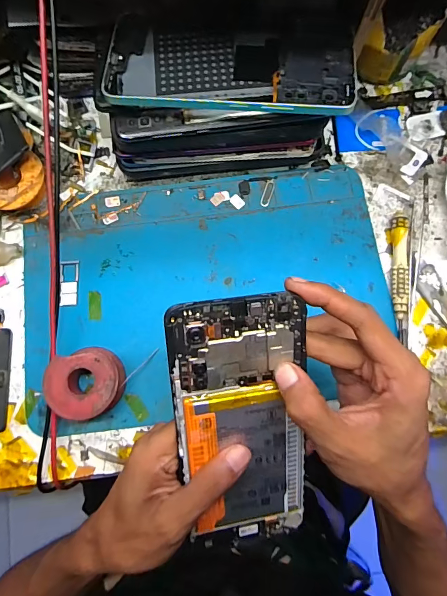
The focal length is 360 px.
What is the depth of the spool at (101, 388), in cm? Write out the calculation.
Edge pixels: (42, 384), (124, 384)
True size parallel to the image plane ≈ 6.2 cm
Size in pixels = 124 − 42 = 82 px
Distance from the camera = focal length × true size / size in pixels = 360 × 6.2 / 82 = 27.2 cm
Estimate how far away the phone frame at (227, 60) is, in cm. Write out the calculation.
Edge pixels: (106, 58), (356, 68)
True size parallel to the image plane ≈ 17.2 cm
Size in pixels = √((356 − 106)² + (68 − 58)²) = 250 px
Distance from the camera = focal length × true size / size in pixels = 360 × 17.2 / 250 = 24.8 cm
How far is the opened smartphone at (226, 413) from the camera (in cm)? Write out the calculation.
Edge pixels: (233, 298), (258, 535)
True size parallel to the image plane ≈ 13.8 cm
Size in pixels = √((258 − 233)² + (535 − 298)²) = 238 px
Distance from the camera = focal length × true size / size in pixels = 360 × 13.8 / 238 = 20.9 cm
